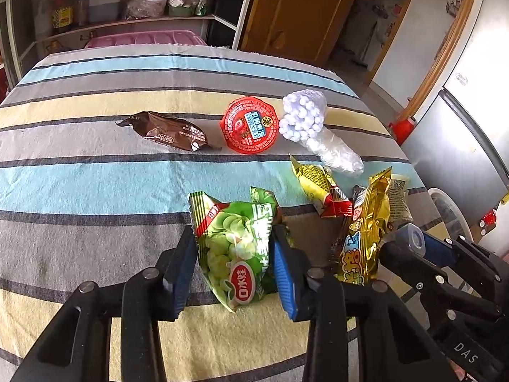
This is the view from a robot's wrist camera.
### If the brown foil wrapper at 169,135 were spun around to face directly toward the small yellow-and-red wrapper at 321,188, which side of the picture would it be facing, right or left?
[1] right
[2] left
1

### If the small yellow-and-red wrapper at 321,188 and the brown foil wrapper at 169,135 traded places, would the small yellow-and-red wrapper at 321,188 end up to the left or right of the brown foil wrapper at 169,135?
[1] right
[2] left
2

